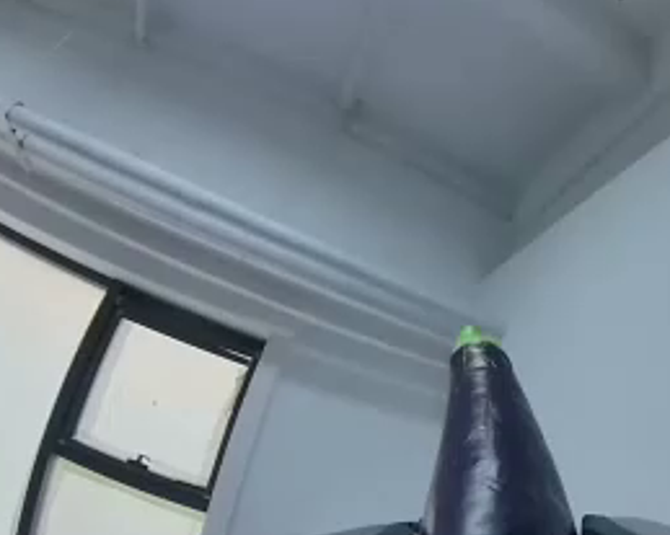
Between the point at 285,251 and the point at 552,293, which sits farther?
the point at 285,251

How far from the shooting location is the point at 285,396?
6.738 ft

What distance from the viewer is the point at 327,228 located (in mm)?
2361

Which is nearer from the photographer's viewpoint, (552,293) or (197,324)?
(552,293)

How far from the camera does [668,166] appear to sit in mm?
1065

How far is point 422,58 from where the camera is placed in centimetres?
230.4

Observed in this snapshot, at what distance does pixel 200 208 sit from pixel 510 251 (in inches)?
75.57

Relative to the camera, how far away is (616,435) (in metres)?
0.82

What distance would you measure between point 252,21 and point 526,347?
265.1cm

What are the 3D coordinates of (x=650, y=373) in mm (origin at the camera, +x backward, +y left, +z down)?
(-798, -846, 285)

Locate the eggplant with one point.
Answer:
[495, 533]

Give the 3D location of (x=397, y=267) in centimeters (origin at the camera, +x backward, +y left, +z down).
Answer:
(-233.8, -35.9, -0.4)

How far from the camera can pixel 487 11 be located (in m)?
1.91

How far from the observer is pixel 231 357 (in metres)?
2.38

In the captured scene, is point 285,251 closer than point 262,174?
Yes

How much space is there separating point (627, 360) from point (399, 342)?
143.8cm

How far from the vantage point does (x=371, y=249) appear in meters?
2.36

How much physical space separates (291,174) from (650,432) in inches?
89.84
